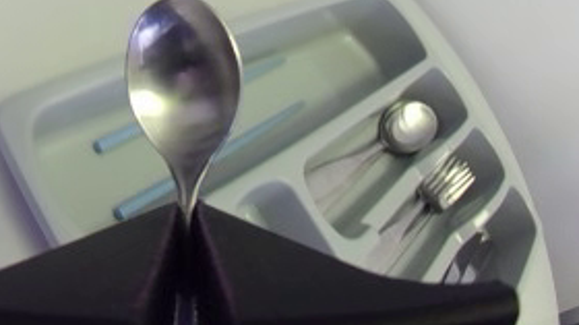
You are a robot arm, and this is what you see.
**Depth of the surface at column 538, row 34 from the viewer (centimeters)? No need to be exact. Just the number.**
57

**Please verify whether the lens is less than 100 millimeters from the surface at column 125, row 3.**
No.

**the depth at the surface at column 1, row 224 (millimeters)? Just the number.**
189

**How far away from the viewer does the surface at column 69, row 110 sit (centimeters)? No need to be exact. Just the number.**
21

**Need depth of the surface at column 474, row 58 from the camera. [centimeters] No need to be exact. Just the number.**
63

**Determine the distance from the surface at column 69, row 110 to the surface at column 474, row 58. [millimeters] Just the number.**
576

